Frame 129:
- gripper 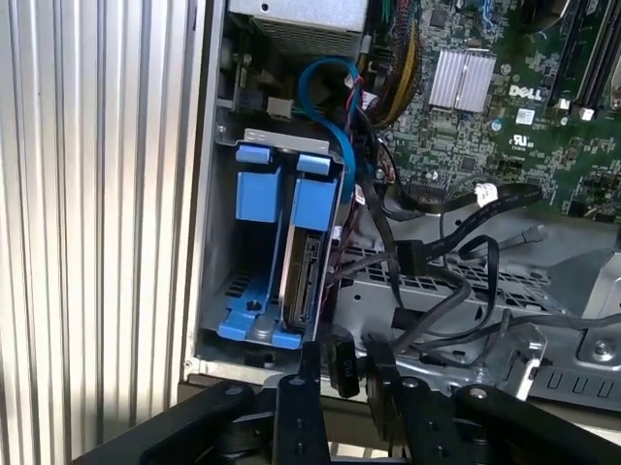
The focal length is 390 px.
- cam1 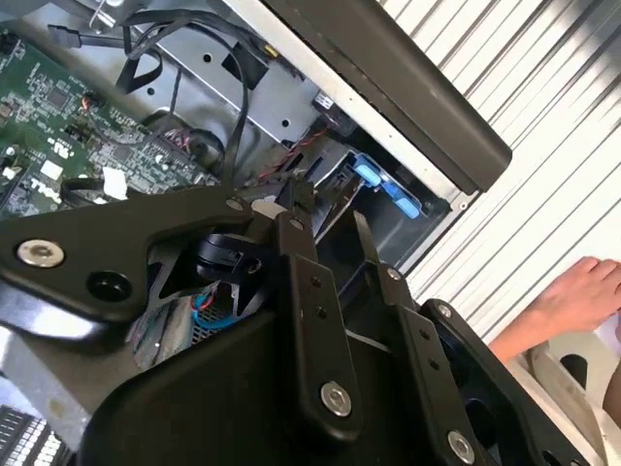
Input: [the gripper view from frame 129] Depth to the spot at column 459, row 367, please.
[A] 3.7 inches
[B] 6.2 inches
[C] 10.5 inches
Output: [C]
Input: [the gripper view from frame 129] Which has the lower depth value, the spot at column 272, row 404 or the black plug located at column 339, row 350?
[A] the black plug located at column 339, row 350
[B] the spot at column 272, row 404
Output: [B]
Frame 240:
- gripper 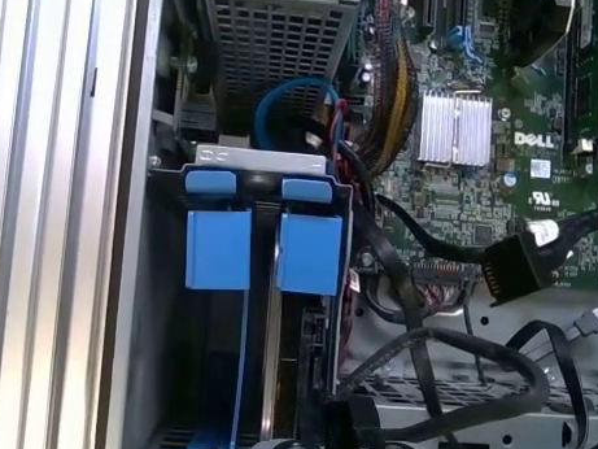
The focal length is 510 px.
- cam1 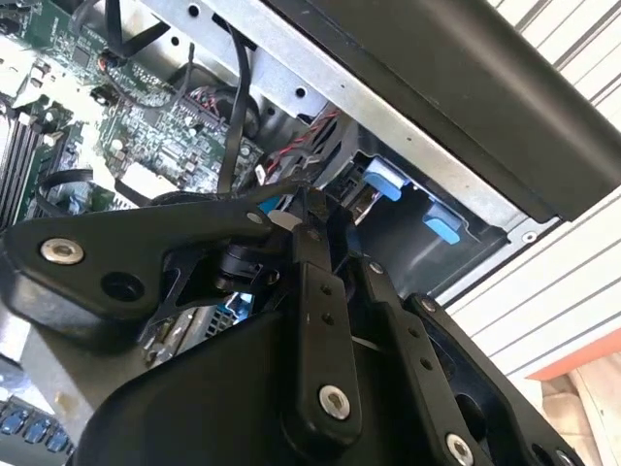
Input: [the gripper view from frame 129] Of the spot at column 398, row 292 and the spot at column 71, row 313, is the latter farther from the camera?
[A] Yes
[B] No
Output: [A]
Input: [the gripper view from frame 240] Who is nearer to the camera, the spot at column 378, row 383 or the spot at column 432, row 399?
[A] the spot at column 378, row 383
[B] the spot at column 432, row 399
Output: [B]
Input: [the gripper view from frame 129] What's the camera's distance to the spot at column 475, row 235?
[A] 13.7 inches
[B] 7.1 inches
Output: [A]
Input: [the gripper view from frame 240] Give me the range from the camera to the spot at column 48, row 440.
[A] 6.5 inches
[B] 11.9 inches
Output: [B]
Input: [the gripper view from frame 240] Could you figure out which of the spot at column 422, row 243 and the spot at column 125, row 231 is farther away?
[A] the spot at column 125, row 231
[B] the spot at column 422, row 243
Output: [B]
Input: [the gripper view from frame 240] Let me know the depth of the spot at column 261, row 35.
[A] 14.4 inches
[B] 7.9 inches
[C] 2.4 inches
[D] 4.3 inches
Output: [B]
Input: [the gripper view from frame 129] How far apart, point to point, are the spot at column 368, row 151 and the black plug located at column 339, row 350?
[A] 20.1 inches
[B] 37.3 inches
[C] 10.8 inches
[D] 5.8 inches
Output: [D]
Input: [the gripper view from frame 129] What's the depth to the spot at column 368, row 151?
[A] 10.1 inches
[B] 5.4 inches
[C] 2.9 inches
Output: [A]
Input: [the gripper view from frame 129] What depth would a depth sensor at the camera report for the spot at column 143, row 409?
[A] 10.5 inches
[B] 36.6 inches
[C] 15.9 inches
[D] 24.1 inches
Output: [A]
